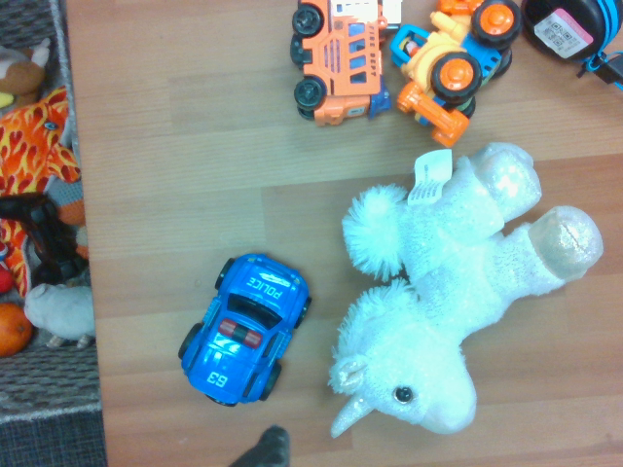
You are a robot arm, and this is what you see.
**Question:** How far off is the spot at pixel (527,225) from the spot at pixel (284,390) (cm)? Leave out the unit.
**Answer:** 20.2

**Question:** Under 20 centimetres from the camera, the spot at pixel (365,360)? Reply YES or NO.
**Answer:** NO

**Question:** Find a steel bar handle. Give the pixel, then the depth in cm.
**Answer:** not in view

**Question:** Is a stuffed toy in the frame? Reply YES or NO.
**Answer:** YES

